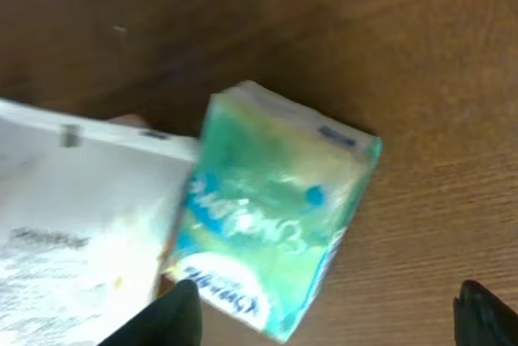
Aligning the fingers with the packet @ (280, 179), as seen in the wrist camera, takes a vertical move of 9 mm up.
The packet @ (280, 179) is positioned to the gripper's left.
The approach-axis offset between the TCP and the packet @ (280, 179) is 40 mm.
